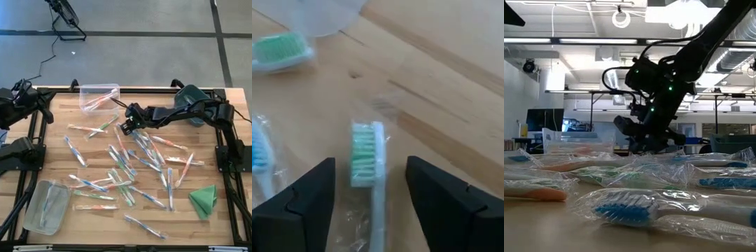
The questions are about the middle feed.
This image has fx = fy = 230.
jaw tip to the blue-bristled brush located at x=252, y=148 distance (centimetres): 6
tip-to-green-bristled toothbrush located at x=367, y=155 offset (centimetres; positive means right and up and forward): 0, 1, -1
